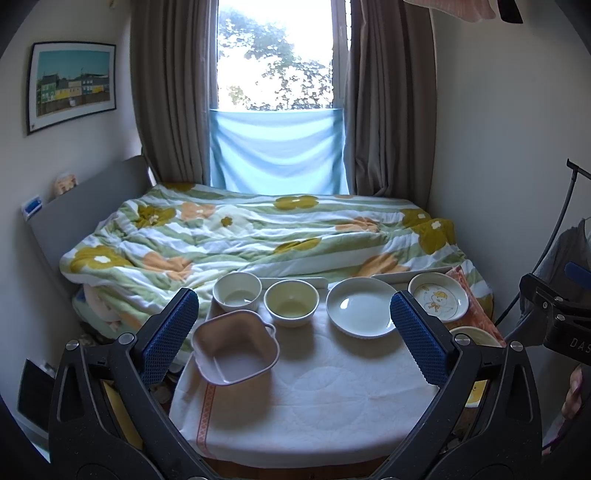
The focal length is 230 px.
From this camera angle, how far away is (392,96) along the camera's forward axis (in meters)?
1.19

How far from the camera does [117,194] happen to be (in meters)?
1.10

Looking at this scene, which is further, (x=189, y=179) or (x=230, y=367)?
(x=189, y=179)

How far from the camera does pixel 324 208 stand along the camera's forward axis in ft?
4.19

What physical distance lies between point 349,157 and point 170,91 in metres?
1.36

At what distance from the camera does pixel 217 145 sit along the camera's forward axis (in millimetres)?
1574

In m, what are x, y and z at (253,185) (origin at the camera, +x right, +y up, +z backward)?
(-0.325, 0.314, -1.699)

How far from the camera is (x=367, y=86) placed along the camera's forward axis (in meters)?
1.20

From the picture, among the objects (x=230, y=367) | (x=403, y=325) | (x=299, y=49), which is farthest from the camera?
(x=299, y=49)

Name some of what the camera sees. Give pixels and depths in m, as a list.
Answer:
- flowered quilt (259, 236): 1.090 m
- plain white plate (360, 312): 0.484 m
- pale yellow bowl (291, 303): 0.498 m
- white round bowl (237, 291): 0.530 m
- desk (332, 399): 0.307 m
- small duck-print plate (439, 297): 0.489 m

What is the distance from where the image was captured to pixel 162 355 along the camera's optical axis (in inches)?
2.85

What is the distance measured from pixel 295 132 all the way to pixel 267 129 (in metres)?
0.20

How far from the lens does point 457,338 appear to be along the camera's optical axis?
0.219 feet

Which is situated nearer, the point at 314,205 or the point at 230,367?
the point at 230,367

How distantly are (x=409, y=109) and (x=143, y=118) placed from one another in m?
1.86

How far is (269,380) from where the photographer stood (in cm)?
34.5

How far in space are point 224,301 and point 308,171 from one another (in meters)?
1.32

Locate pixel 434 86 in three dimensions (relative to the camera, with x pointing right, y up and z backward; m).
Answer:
(0.934, 0.938, -1.109)
